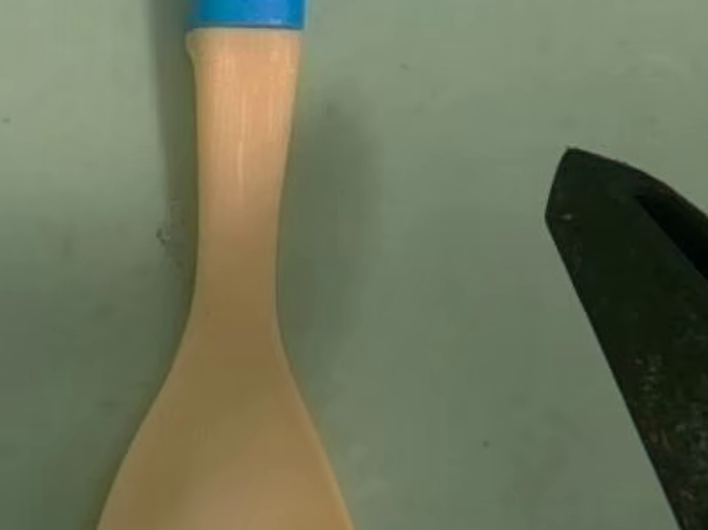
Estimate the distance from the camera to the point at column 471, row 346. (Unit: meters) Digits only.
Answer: 0.175
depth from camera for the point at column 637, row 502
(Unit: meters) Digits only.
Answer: 0.184
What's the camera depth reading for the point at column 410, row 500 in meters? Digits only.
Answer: 0.173
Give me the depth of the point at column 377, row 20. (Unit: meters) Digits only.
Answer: 0.169
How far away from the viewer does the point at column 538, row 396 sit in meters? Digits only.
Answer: 0.178
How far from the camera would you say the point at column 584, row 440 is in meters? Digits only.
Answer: 0.181
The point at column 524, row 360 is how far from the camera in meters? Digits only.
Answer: 0.178
